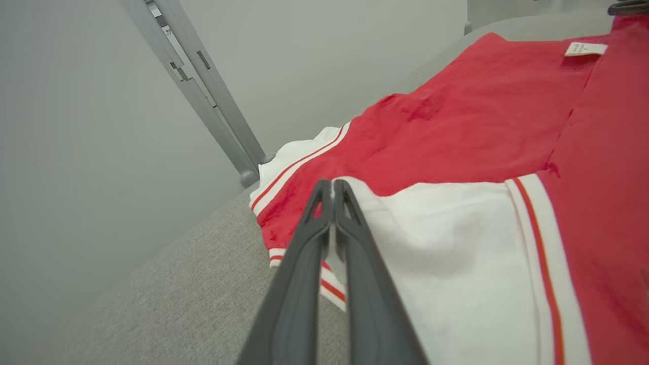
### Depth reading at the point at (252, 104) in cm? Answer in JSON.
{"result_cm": 55.6}

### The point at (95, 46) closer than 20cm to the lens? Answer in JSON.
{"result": false}

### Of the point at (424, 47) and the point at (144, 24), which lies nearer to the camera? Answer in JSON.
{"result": "point at (144, 24)"}

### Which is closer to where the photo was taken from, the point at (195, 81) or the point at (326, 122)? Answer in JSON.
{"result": "point at (195, 81)"}

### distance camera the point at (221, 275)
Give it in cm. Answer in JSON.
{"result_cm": 19.6}

